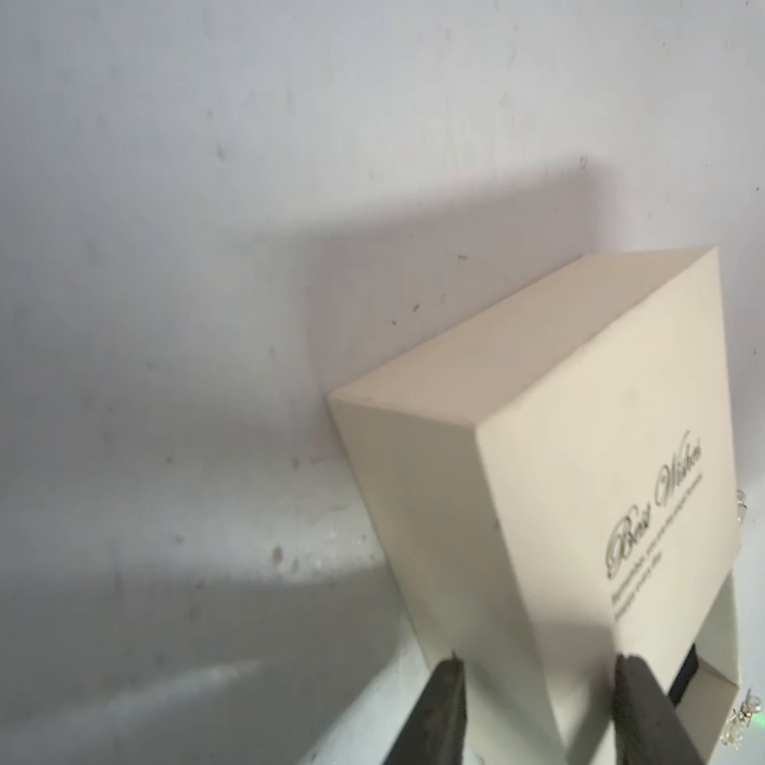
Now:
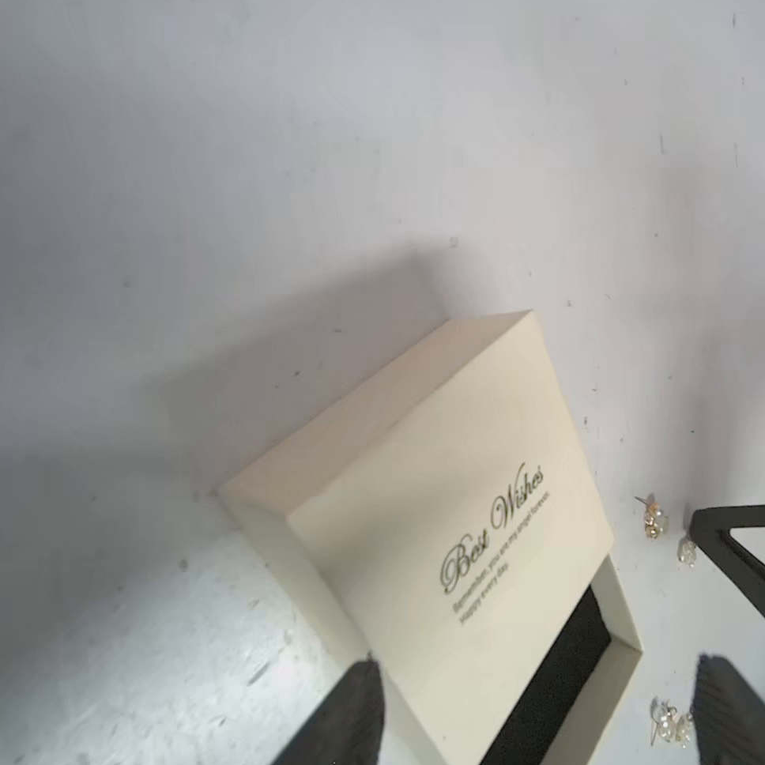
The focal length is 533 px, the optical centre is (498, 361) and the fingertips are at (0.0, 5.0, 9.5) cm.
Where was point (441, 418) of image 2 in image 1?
[630, 346]
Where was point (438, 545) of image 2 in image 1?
[609, 512]
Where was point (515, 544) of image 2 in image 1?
[670, 531]
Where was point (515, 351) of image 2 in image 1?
[695, 287]
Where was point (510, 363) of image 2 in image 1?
[689, 300]
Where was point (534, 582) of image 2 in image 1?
[676, 584]
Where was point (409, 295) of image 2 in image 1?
[561, 213]
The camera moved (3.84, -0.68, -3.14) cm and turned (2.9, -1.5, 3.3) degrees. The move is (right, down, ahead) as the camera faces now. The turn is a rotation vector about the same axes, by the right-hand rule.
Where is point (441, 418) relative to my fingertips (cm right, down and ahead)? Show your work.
In image 1: (630, 346)
Lens distortion: small
Without the rotation = (630, 346) rotated by (-2.9, 1.5, -3.3) degrees = (645, 365)
Disparity in x = 645 − 441 = 204 px
Pixels from centre = 645 − 498 = 147 px
Depth = (focal length × move right − pixels from centre × move ahead) / disparity = (533 × 3.84 − 147 × (-3.14)) / 204 = (2046.72 − (-461.58)) / 204 = 2508.3 / 204 = 12.3 cm
Right of the camera = (x − centre x) × depth / focal length = (441 − 498) × 12.3 / 533 = -1.3 cm
Down from the camera = (y − centre y) × depth / focal length = (418 − 361) × 12.3 / 533 = 1.3 cm
Offset = (right, down, depth) − fingertips = (-1.3, 1.3, 12.3) − (0.0, 5.0, 9.5) = (-1.3, -3.7, 2.8) cm
Would closing now pinch that exact spot? no
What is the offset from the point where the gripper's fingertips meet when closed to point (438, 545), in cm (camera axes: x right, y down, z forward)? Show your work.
In image 1: (609, 512)
Lens distortion: small
Without the rotation = (609, 512) rotated by (-2.9, 1.5, -3.3) degrees = (635, 535)
Disparity in x = 635 − 438 = 197 px
Pixels from centre = 635 − 498 = 137 px
Depth = (focal length × move right − pixels from centre × move ahead) / disparity = (533 × 3.84 − 137 × (-3.14)) / 197 = (2046.72 − (-430.18)) / 197 = 2476.9 / 197 = 12.6 cm
Right of the camera ≈ -1.4 cm
Down from the camera ≈ 4.1 cm
Offset = (right, down, depth) − fingertips = (-1.4, 4.1, 12.6) − (0.0, 5.0, 9.5) = (-1.4, -0.9, 3.1) cm
Would closing now pinch that exact spot? no
